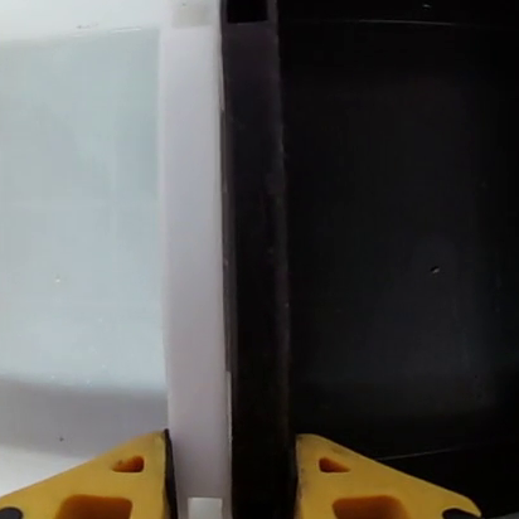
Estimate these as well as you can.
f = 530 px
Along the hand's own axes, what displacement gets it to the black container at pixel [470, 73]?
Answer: 0.077 m to the right, 0.049 m up, 0.098 m forward
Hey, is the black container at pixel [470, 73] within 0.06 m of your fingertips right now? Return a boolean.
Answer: false
